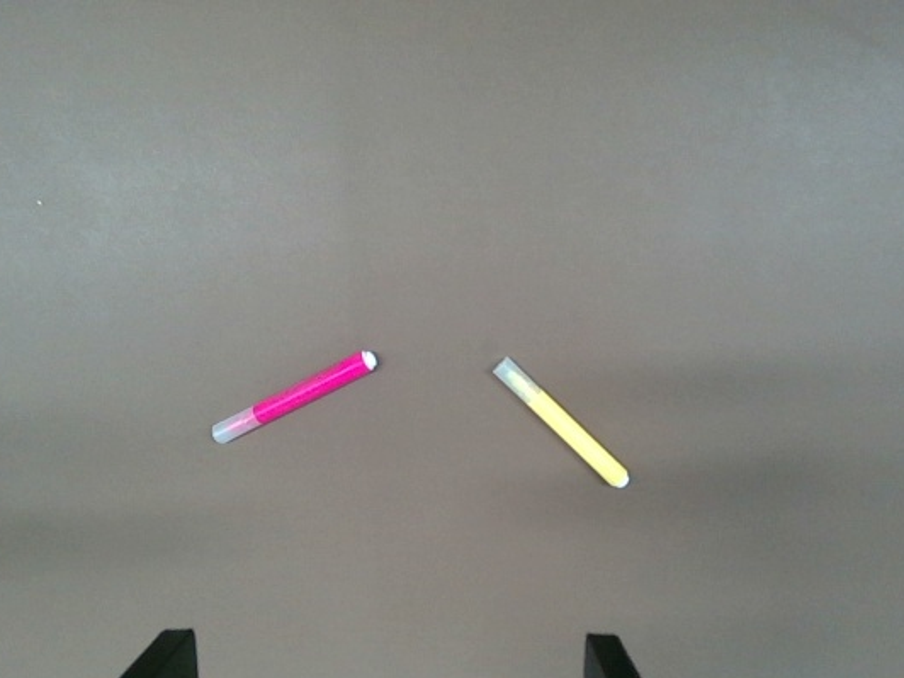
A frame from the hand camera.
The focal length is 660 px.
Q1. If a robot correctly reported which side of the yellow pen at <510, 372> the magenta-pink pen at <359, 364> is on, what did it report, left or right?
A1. left

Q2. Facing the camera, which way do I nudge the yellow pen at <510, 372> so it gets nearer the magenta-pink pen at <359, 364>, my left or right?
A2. right

